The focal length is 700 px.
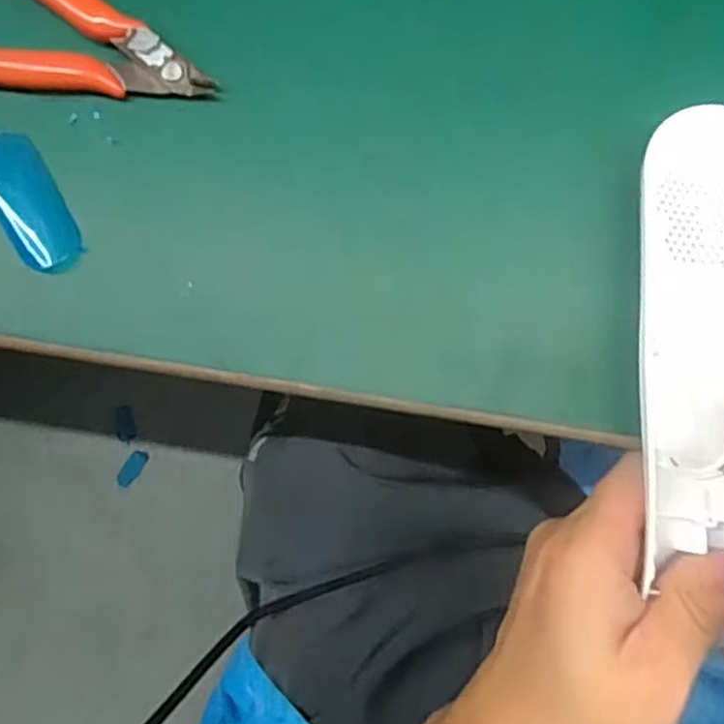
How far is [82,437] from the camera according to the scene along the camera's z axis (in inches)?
41.43

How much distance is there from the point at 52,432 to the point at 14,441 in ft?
0.20

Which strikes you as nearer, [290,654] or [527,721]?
[527,721]

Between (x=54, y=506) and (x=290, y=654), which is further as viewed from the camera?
(x=54, y=506)

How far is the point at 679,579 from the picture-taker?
24.1cm

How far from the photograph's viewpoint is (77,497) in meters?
1.08

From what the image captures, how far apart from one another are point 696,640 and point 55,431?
989mm

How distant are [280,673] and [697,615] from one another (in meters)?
0.27

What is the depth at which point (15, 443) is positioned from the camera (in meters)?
1.05

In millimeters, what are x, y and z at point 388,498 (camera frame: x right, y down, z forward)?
(16, 80, 436)

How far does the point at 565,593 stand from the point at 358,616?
20.5 centimetres

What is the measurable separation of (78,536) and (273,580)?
0.75 m

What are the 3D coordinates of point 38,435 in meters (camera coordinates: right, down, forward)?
(-0.477, 0.103, 1.052)

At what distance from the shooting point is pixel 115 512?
1.07 metres

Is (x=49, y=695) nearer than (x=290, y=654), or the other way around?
(x=290, y=654)

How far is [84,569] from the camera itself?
1.08 meters

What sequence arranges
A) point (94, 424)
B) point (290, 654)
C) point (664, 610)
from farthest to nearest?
point (94, 424) → point (290, 654) → point (664, 610)

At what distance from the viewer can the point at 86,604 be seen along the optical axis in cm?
108.1

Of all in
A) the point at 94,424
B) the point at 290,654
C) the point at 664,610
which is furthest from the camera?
the point at 94,424

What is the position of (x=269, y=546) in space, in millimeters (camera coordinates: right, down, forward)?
(-57, 111, 448)

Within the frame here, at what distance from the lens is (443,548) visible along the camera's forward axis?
1.407 feet

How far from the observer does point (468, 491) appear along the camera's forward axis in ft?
1.44
